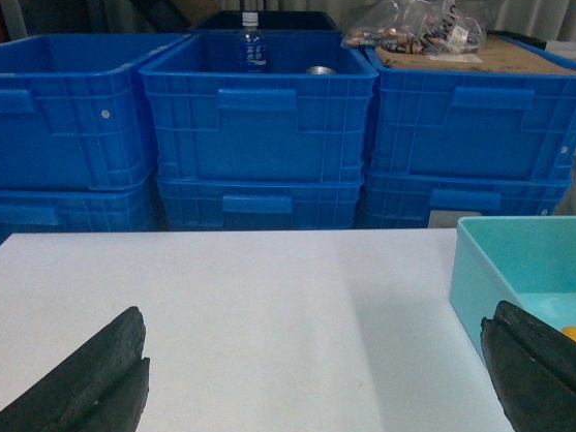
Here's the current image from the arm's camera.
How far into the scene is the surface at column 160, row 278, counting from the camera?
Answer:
The surface at column 160, row 278 sits about 50.4 centimetres away.
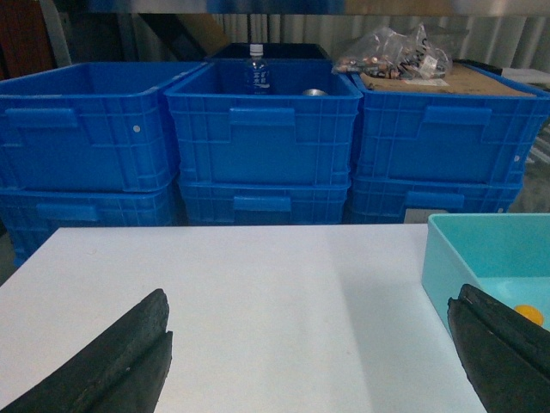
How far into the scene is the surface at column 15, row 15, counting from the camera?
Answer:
The surface at column 15, row 15 sits about 79.7 centimetres away.
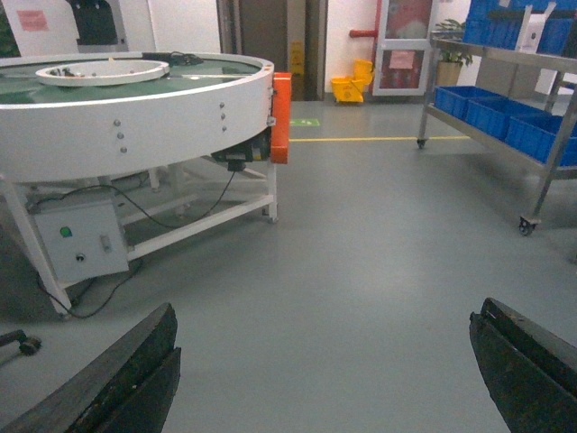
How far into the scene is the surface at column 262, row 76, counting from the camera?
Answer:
The surface at column 262, row 76 sits about 159.8 centimetres away.
